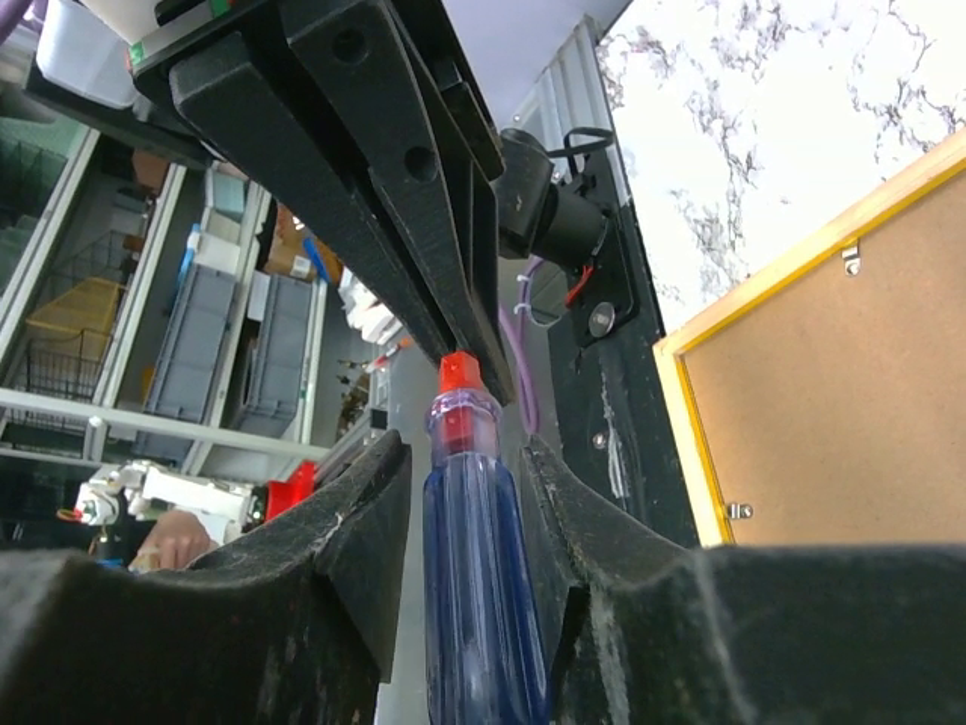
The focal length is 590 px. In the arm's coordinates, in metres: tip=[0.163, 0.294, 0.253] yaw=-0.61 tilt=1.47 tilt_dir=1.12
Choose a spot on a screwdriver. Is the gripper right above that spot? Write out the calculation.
Screwdriver: at (485, 650)
Spot straight below the gripper: (464, 444)
Gap right in the image ≈ 0.024 m
Gap up in the image ≈ -0.049 m
Image right, in the arm's axes = (cos(yaw), sin(yaw)) = (cos(-0.61), sin(-0.61)) = (0.820, -0.573)
Image up, in the arm's axes = (-sin(yaw), cos(yaw)) = (0.573, 0.820)
Move = gap right × image right + gap up × image up = 0.024 × (0.820, -0.573) + (-0.049) × (0.573, 0.820) = (-0.008, -0.054) m
Target = tip + move = (0.163, 0.294) + (-0.008, -0.054) = (0.155, 0.240) m
Length of the move = √((-0.008)² + (-0.054)²) = 0.055 m
Lined up (within 0.02 m)? 0.055 ≥ 0.02, so no
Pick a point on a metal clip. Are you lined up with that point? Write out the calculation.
Metal clip: at (850, 256)
Spot straight below the gripper: (464, 444)
Gap right in the image ≈ 0.022 m
Gap up in the image ≈ 0.148 m
Image right, in the arm's axes = (cos(yaw), sin(yaw)) = (cos(-0.61), sin(-0.61)) = (0.820, -0.573)
Image up, in the arm's axes = (-sin(yaw), cos(yaw)) = (0.573, 0.820)
Move = gap right × image right + gap up × image up = 0.022 × (0.820, -0.573) + 0.148 × (0.573, 0.820) = (0.103, 0.109) m
Target = tip + move = (0.163, 0.294) + (0.103, 0.109) = (0.266, 0.403) m
Length of the move = √(0.103² + 0.109²) = 0.150 m
Lined up (within 0.02 m)? 0.150 ≥ 0.02, so no
